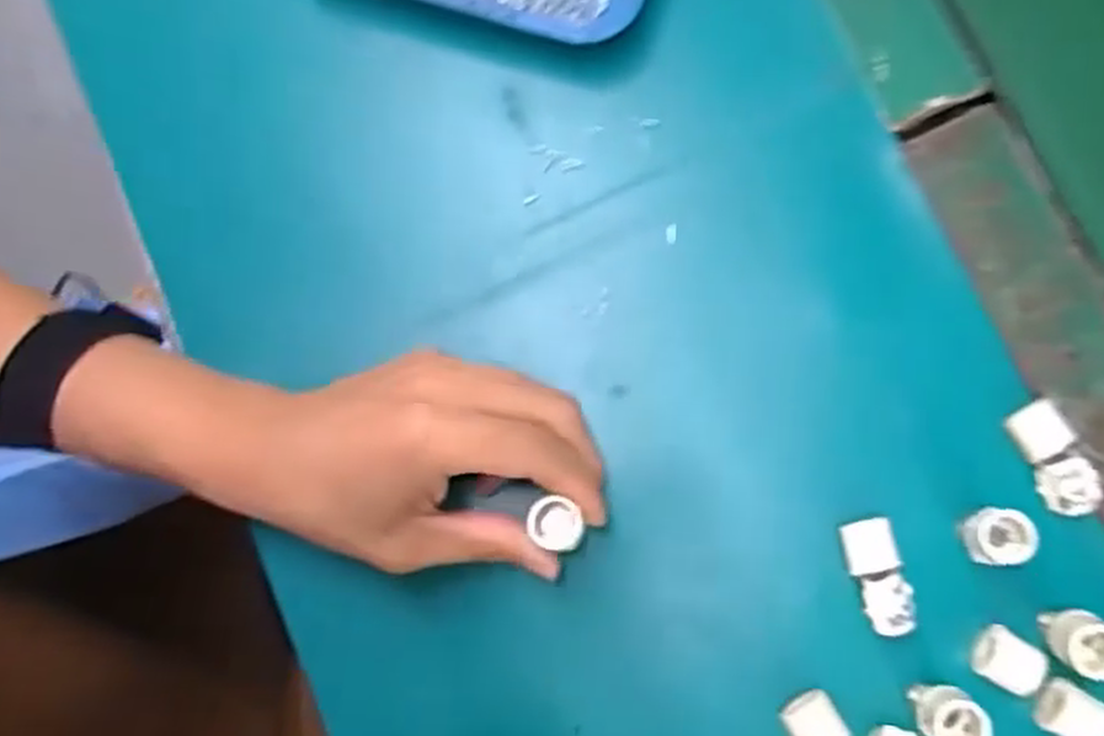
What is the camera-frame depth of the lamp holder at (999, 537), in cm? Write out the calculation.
Edge pixels: (960, 538), (1040, 538)
Real span across the view ≈ 3.0 cm
Apparent span = 1040 - 960 = 80 px
Focal length ≈ 930 px
Depth = focal length × real span / apparent span = 930 × 3.0 / 80 = 34.9 cm
